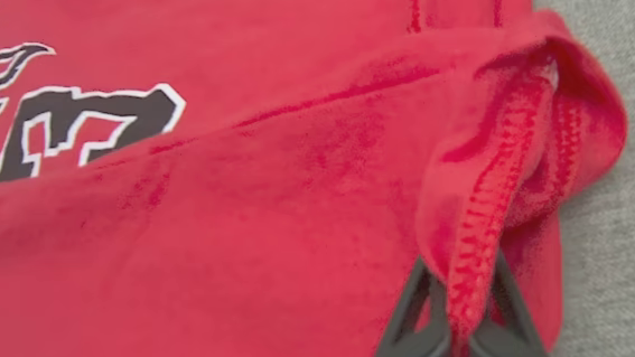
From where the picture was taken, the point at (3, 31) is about 11.2 inches away.
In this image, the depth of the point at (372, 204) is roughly 5.0 inches.
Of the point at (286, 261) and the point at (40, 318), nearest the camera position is the point at (286, 261).
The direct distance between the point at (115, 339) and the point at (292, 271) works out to 2.1 inches.
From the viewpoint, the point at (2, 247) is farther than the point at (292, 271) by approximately 2.1 inches.
